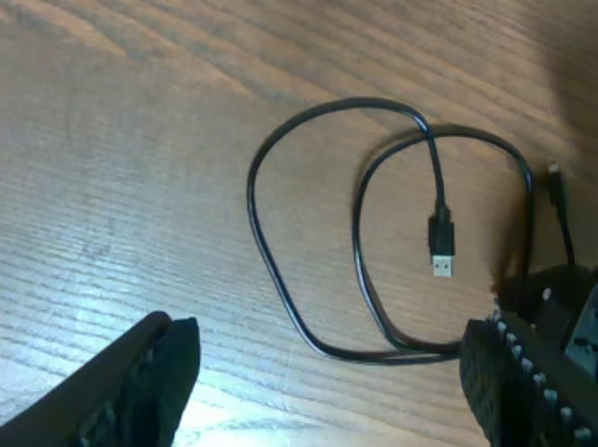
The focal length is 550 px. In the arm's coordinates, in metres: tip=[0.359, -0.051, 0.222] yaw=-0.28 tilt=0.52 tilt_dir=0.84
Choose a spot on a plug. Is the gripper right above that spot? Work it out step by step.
Plug: pixel (441, 226)
Spot straight below the gripper: (235, 208)
Gap right in the picture ~ 0.127 m
Gap up in the picture ~ -0.011 m
Picture right, in the arm's axes = (cos(yaw), sin(yaw)) = (cos(-0.28), sin(-0.28)) = (0.961, -0.276)
Picture up, in the arm's axes = (-sin(yaw), cos(yaw)) = (0.276, 0.961)
Move = gap right * picture right + gap up * picture up = 0.127 * (0.961, -0.276) + (-0.011) * (0.276, 0.961) = (0.119, -0.046) m
Target = tip + move = (0.359, -0.051) + (0.119, -0.046) = (0.478, -0.097) m
Distance to move = sqrt(0.119**2 + (-0.046)**2) = 0.128 m
Lined up (within 0.02 m)? 0.128 >= 0.02, so no
